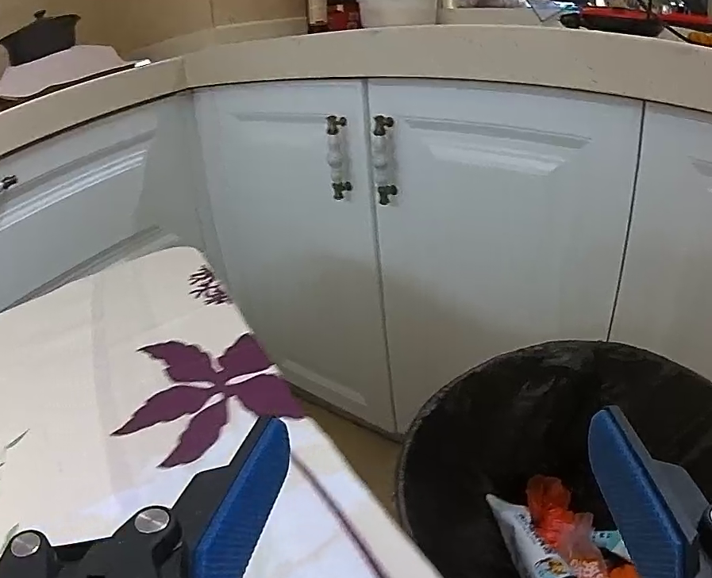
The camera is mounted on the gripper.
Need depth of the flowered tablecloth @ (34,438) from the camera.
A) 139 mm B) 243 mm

B

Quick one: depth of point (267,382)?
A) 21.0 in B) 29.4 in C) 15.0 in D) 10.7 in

D

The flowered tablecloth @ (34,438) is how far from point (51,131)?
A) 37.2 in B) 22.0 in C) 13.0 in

B

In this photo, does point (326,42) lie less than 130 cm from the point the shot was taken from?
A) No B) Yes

B

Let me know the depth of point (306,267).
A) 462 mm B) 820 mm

B

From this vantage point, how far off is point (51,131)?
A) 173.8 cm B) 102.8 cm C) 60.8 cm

C

